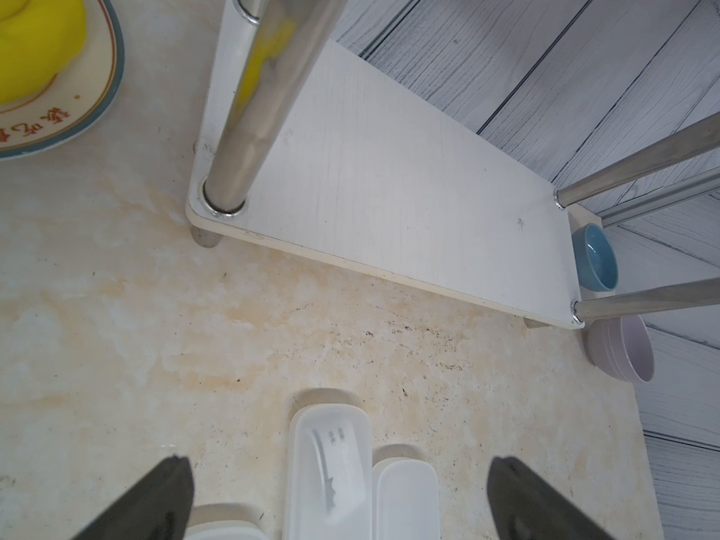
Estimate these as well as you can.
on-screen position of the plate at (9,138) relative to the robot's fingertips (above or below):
Above
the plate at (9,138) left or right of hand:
Left
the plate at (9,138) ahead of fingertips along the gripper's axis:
6.0 inches
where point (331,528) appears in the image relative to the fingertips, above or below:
Below
